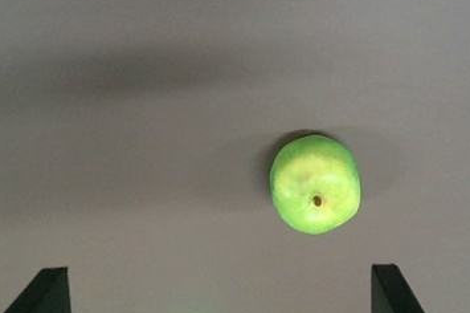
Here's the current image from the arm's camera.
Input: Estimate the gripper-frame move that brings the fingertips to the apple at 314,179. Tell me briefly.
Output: Go 0.063 m right, 0.046 m down and 0.256 m forward.
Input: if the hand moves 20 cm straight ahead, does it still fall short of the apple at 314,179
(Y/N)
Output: Y.
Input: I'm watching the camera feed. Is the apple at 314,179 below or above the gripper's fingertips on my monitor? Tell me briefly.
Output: The apple at 314,179 appears above the gripper's fingertips in the camera image.
